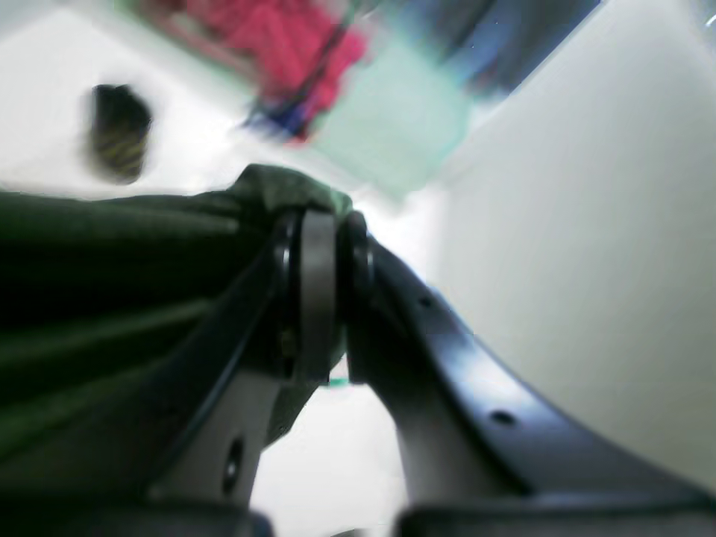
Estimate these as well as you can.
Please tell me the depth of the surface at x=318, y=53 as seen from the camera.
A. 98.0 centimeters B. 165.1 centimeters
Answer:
A
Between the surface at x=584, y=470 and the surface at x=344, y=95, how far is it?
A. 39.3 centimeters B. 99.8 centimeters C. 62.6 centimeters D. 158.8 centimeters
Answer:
B
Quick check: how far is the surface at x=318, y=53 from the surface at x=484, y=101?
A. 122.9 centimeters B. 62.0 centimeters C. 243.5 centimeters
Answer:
B
